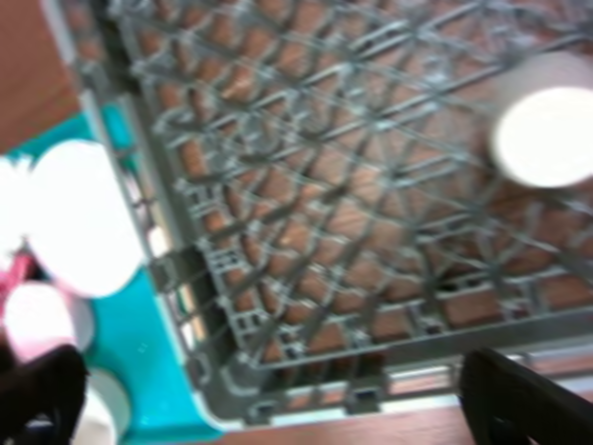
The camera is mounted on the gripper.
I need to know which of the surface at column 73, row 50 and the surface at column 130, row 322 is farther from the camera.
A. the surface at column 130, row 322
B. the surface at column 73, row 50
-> A. the surface at column 130, row 322
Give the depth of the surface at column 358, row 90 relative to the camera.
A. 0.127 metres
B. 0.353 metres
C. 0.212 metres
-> B. 0.353 metres
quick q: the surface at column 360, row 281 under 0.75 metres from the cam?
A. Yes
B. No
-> A. Yes
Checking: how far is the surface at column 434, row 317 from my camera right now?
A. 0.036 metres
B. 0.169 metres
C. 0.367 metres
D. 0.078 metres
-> C. 0.367 metres
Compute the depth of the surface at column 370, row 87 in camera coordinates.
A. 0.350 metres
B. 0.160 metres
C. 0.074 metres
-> A. 0.350 metres
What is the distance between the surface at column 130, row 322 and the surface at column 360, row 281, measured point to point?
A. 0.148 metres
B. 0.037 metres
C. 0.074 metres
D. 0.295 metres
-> D. 0.295 metres
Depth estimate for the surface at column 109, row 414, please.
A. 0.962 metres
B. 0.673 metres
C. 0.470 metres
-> C. 0.470 metres
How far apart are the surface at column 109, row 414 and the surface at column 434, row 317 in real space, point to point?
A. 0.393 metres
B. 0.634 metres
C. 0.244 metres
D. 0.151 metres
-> A. 0.393 metres
